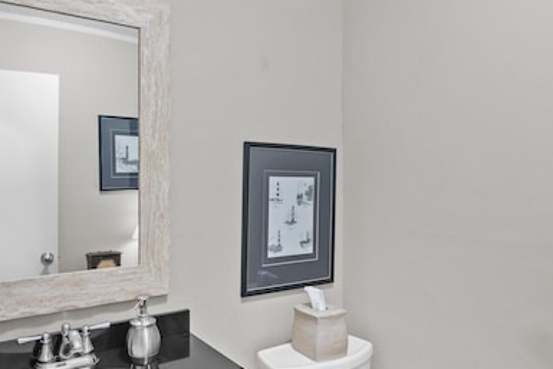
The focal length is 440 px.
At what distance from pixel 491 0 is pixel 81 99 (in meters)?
1.32

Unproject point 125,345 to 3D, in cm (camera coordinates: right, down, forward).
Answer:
(-47, 49, 131)

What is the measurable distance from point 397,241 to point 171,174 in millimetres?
900

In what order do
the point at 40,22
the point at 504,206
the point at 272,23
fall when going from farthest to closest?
the point at 272,23
the point at 504,206
the point at 40,22

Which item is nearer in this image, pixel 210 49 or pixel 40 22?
pixel 40 22

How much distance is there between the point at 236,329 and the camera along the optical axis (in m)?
1.62

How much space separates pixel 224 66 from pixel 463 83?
2.69 ft

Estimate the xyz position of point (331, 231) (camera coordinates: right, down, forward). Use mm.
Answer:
(227, 204, 1905)

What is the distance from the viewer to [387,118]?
177cm

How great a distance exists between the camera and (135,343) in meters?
1.23

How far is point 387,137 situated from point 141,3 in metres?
1.03

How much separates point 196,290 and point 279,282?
1.21ft

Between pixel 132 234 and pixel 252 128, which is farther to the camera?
pixel 252 128

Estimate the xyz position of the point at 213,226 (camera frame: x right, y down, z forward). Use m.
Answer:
(-0.23, 0.15, 1.56)

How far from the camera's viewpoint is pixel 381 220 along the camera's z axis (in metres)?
1.80

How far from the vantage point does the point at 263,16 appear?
1705 mm

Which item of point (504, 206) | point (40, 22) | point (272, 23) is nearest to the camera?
point (40, 22)

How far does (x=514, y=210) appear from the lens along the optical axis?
55.1 inches

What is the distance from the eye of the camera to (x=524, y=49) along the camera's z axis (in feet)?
4.53

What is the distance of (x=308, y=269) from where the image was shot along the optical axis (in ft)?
5.99

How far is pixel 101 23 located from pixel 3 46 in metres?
0.29

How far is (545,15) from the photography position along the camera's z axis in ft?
4.40

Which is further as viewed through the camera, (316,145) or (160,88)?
(316,145)
